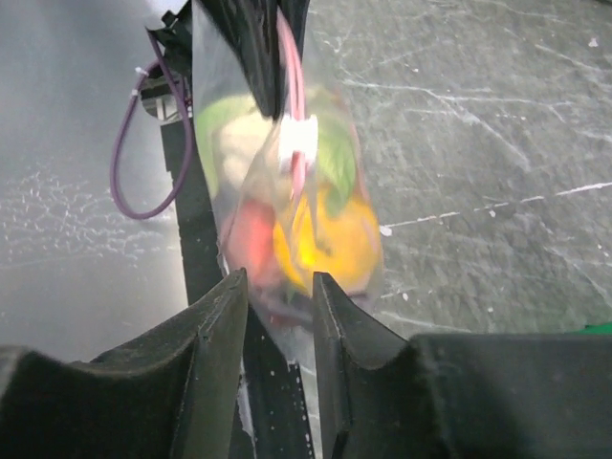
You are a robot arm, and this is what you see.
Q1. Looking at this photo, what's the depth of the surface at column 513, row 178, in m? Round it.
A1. 0.50 metres

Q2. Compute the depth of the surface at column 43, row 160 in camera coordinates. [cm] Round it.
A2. 55 centimetres

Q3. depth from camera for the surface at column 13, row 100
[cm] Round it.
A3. 57 centimetres

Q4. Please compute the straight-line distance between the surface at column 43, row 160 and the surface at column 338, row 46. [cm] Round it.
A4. 42 centimetres

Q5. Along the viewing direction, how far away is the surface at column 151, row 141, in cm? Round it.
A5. 54 centimetres

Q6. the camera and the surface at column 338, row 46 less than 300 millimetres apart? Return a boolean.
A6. false

